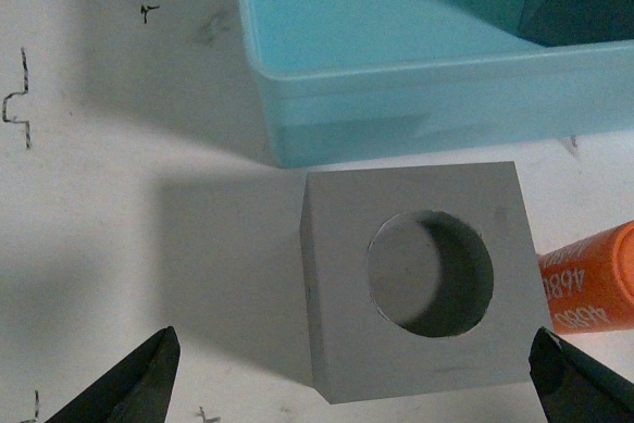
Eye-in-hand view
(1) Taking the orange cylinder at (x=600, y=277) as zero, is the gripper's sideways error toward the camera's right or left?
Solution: left
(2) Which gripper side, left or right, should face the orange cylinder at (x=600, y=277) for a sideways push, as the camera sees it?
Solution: right
